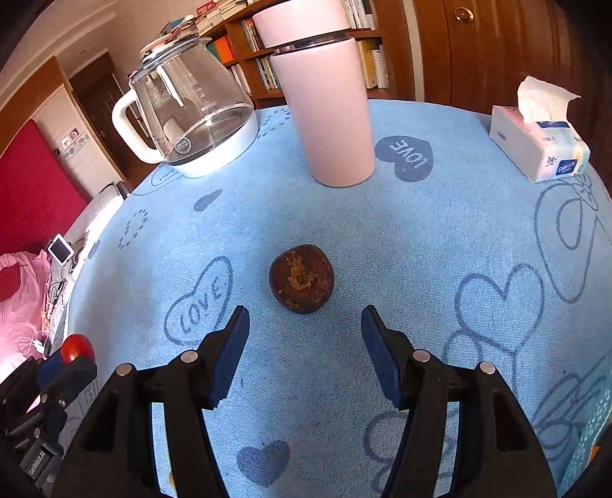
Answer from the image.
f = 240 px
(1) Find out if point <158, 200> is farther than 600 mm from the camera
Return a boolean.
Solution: false
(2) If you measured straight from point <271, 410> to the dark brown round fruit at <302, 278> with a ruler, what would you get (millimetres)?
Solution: Best guess: 84 mm.
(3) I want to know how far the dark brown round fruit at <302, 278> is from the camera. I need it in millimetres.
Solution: 139 mm or so.
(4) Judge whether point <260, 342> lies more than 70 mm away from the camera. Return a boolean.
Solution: true
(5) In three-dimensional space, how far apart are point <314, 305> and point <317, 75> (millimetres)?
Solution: About 149 mm.
